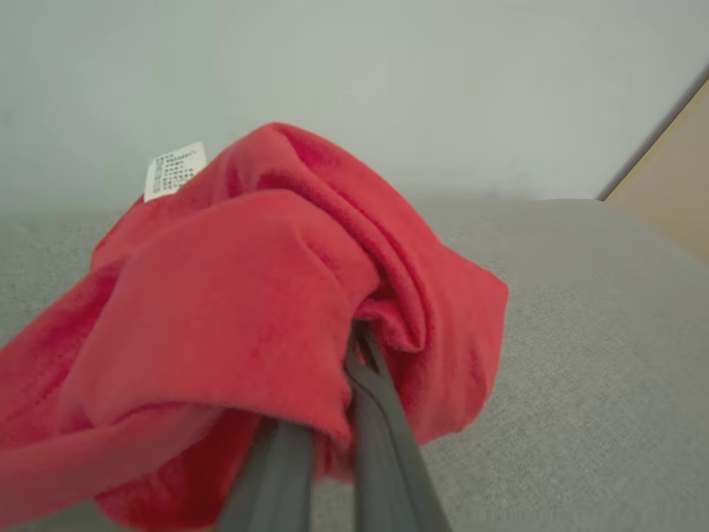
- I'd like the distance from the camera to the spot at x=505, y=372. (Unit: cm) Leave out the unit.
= 18.6
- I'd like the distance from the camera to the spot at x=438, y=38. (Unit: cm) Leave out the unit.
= 38.9
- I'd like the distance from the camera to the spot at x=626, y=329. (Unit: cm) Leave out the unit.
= 24.6
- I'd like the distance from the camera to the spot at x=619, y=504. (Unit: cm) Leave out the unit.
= 14.2
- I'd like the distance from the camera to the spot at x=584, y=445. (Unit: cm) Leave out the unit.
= 16.1
